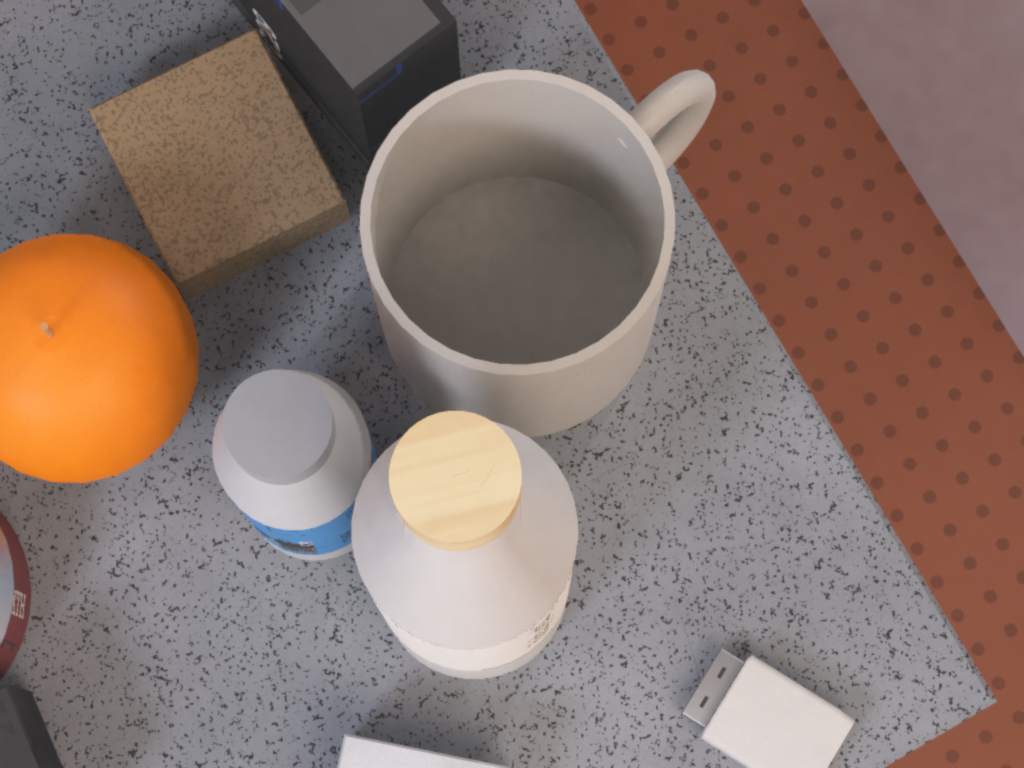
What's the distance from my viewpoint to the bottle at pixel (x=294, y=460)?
63.9 cm
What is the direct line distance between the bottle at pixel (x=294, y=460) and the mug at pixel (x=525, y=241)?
16.5 cm
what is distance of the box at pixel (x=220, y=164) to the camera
76.0 cm
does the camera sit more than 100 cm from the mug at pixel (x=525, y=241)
no
